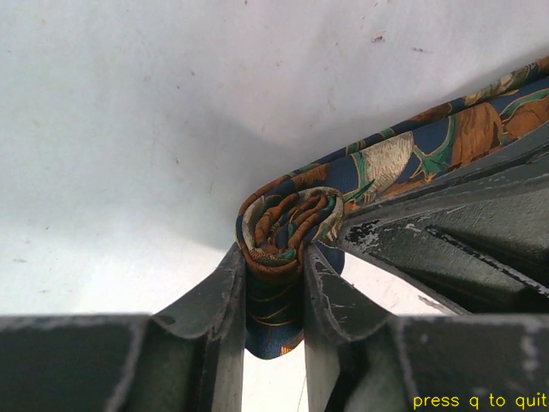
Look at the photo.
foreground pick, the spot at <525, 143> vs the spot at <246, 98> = The spot at <525, 143>.
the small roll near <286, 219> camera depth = 15.0 centimeters.
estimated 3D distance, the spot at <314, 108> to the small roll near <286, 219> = 6.4 centimeters.
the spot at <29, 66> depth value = 12.6 centimeters.
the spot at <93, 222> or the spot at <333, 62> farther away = The spot at <333, 62>.
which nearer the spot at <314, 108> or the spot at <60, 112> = The spot at <60, 112>.
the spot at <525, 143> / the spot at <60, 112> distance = 16.7 centimeters.
